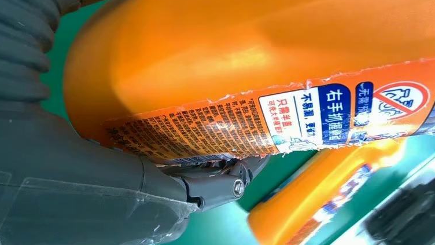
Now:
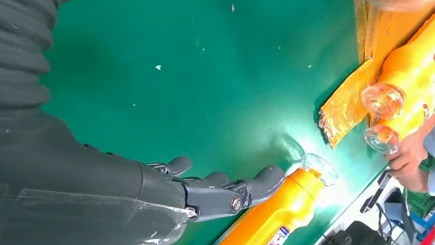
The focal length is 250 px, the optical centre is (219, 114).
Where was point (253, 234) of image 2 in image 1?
[331, 170]
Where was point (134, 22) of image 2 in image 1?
out of view
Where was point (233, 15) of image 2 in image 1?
out of view
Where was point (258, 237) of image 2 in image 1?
[337, 174]
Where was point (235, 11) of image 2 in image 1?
out of view
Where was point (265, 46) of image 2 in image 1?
out of view
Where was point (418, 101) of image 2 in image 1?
out of view
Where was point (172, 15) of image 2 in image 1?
out of view
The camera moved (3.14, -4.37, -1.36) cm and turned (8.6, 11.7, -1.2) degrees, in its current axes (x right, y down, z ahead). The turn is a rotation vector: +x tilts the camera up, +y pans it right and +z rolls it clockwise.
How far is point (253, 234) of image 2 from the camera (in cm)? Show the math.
In image 1: (331, 170)
Lens distortion: small
With the camera's turn undone = (331, 170) rotated by (-8.6, -11.7, 1.2) degrees = (276, 208)
Parallax in y = 208 - 234 = -26 px
Pixels from centre = 208 - 114 = 94 px
Depth = (focal length × move down - pixels from centre × move ahead) / parallax = (250 × (-4.37) - 94 × (-1.36)) / (-26) = (-1092.5 - (-127.84)) / (-26) = -964.66 / (-26) = 37.1 cm
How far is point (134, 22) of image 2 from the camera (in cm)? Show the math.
In image 1: out of view, so can't triangulate
Depth by eye ≈ 20.3 cm
